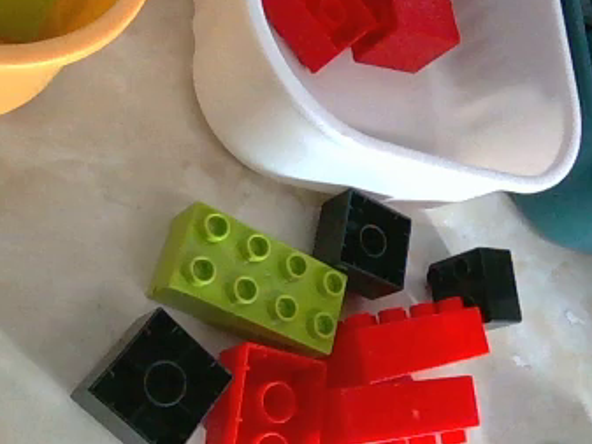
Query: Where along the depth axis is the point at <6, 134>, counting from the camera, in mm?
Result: 222
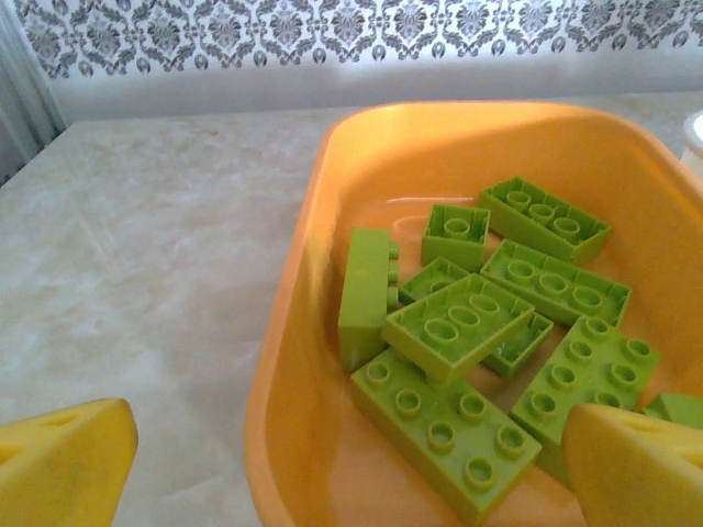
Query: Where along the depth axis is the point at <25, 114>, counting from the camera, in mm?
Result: 436
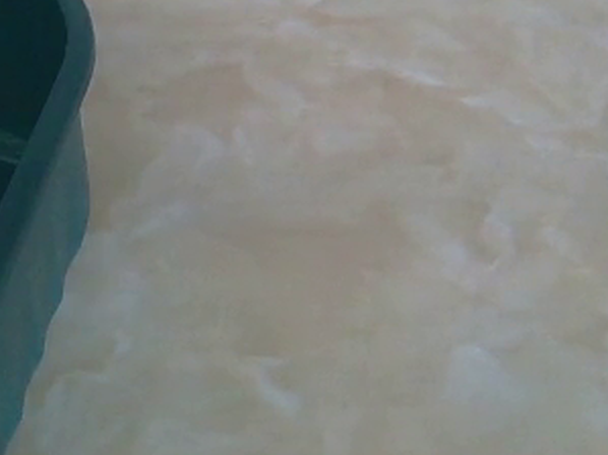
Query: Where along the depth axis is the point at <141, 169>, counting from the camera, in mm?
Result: 234
